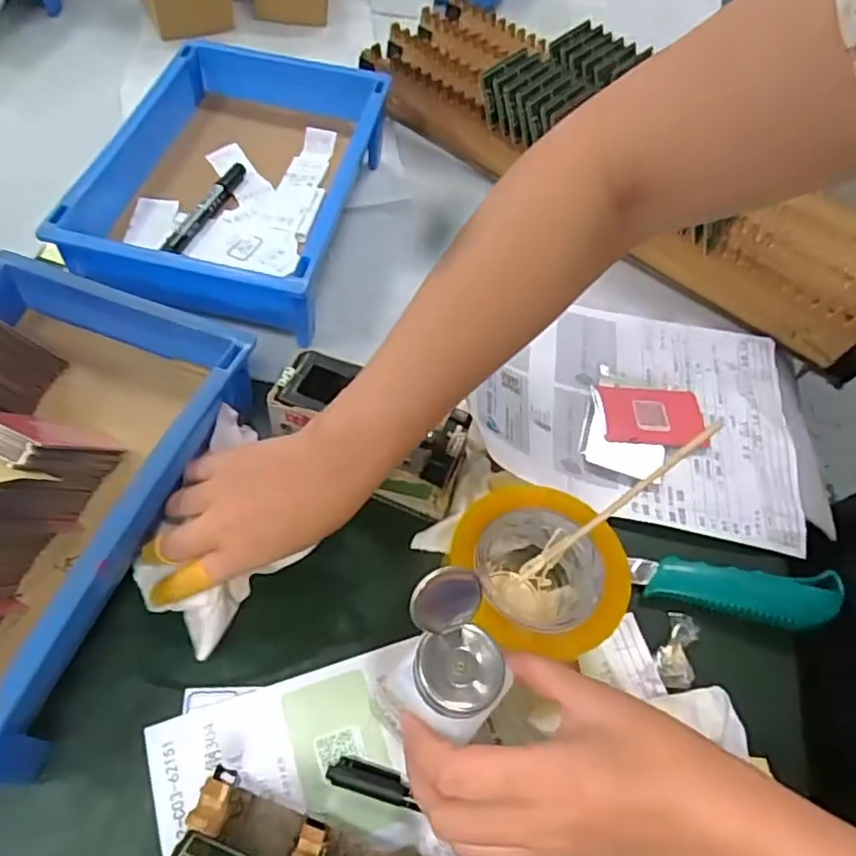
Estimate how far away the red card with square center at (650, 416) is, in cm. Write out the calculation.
Opposite edges: (602, 413), (703, 421)
Real size across the line of sight: about 8.3 cm
Size in pixels = sqrt((703 - 602)^2 + (421 - 413)^2) = 101 px
Focal length: about 630 px
Distance from the camera = focal length * real size / size in pixels = 630 * 8.3 / 101 = 51.8 cm
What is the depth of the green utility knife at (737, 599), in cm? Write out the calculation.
Opposite edges: (633, 583), (844, 599)
Real size across the line of sight: about 14.6 cm
Size in pixels = sqrt((844 - 633)^2 + (599 - 583)^2) = 212 px
Distance from the camera = focal length * real size / size in pixels = 630 * 14.6 / 212 = 43.4 cm
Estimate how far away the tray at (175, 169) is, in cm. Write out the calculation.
Opposite edges: (37, 228), (313, 324)
Real size across the line of sight: about 27.4 cm
Size in pixels = sqrt((313 - 37)^2 + (324 - 228)^2) = 292 px
Distance from the camera = focal length * real size / size in pixels = 630 * 27.4 / 292 = 59.1 cm
